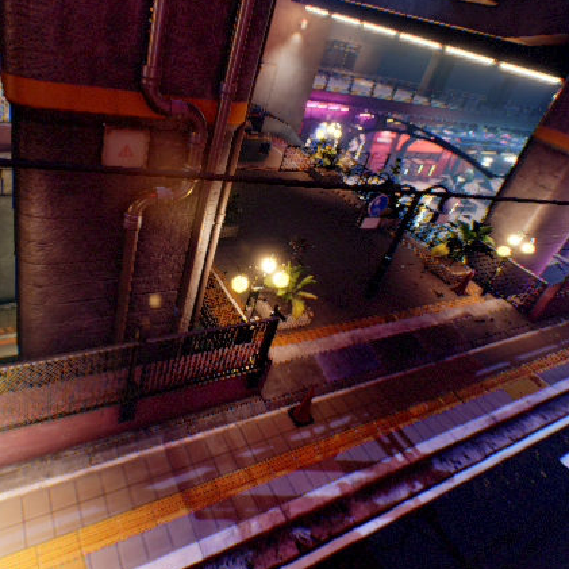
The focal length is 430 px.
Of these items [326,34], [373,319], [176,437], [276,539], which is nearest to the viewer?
[276,539]

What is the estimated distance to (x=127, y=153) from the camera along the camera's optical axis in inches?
216

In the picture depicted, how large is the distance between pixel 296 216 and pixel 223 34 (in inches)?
393

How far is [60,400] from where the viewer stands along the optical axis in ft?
19.8

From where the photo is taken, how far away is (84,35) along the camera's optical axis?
445cm

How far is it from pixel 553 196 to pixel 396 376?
311 inches

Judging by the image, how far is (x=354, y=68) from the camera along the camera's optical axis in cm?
5787

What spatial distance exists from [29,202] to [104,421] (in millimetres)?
3485

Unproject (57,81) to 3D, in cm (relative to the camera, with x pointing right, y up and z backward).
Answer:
(-267, 238, -459)

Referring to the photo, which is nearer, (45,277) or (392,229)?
(45,277)

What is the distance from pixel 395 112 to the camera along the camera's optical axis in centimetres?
3792

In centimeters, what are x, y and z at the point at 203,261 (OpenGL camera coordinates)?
(-152, 45, -787)

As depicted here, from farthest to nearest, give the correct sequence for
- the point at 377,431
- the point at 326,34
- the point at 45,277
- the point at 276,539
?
the point at 326,34, the point at 377,431, the point at 276,539, the point at 45,277

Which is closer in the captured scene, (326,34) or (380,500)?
(380,500)

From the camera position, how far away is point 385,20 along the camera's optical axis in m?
17.9

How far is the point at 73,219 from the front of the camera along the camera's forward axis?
5847 mm

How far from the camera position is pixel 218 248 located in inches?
475

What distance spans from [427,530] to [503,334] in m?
7.00

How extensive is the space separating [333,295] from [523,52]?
10258mm

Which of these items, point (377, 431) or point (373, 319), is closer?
point (377, 431)

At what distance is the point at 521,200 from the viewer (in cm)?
422

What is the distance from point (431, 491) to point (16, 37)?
9409mm

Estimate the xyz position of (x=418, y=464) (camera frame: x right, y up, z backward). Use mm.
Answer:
(2431, -3294, -8833)
